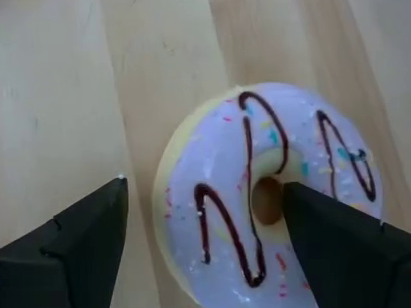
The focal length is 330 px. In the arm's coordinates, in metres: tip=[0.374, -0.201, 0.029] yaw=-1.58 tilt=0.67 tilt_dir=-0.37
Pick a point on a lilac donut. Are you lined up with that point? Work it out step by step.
Lilac donut: at (273, 190)
Going straight down, the gripper lands at: (211, 194)
Offset right in the image ≈ 0.019 m
Offset up in the image ≈ 0.001 m
Image right, in the arm's axes = (cos(yaw), sin(yaw)) = (cos(-1.58), sin(-1.58)) = (-0.009, -1.000)
Image up, in the arm's axes = (-sin(yaw), cos(yaw)) = (1.000, -0.009)
Move = offset right × image right + offset up × image up = 0.019 × (-0.009, -1.000) + 0.001 × (1.000, -0.009) = (0.001, -0.019) m
New position = tip + move = (0.374, -0.201) + (0.001, -0.019) = (0.375, -0.220) m
Length of the move = √(0.001² + (-0.019)²) = 0.019 m
Lined up (within 0.02 m)? 0.019 < 0.02, so yes
